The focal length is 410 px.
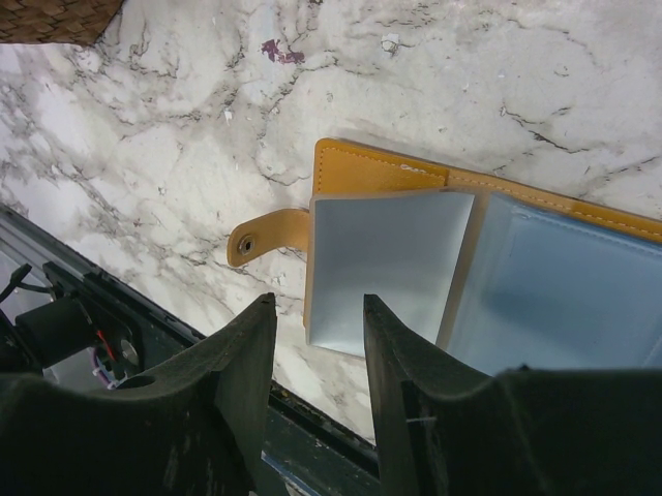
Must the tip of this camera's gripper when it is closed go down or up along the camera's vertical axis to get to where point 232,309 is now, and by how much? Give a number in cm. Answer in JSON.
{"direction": "down", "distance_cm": 2.2}

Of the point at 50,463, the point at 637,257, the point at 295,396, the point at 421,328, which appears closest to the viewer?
the point at 50,463

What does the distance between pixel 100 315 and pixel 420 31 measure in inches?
16.68

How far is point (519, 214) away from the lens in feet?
0.443

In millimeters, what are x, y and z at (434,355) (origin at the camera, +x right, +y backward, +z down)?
(22, -88, 23)

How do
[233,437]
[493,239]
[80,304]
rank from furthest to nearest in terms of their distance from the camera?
1. [80,304]
2. [493,239]
3. [233,437]

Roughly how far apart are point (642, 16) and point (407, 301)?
0.120 m

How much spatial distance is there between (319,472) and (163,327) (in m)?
0.189

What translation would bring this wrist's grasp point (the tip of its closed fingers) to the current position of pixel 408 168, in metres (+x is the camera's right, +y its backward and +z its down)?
(0.034, -0.007, -0.051)

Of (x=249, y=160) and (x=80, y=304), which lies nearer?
(x=249, y=160)

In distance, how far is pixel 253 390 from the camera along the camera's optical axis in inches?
4.24

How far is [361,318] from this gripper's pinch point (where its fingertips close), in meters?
0.041

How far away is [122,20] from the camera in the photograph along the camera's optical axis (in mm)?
240

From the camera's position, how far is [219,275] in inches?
10.91

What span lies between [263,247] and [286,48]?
91 millimetres

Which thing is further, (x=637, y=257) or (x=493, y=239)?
(x=493, y=239)

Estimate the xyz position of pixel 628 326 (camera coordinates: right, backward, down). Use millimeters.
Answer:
(93, -127, 24)

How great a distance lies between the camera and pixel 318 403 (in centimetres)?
26.3

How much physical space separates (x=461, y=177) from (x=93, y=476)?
138mm

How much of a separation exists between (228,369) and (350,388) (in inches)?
6.56

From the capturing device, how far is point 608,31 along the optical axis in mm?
113

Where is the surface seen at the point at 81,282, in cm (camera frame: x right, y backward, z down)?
(-28.1, -44.7, 3.5)

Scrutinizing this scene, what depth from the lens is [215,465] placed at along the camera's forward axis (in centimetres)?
7.4

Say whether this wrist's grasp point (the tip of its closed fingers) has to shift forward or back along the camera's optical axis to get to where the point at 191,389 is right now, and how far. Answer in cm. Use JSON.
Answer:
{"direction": "back", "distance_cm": 8.1}

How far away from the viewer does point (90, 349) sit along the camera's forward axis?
0.506 m

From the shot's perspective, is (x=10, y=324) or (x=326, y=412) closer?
(x=326, y=412)

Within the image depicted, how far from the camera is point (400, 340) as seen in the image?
0.098 m
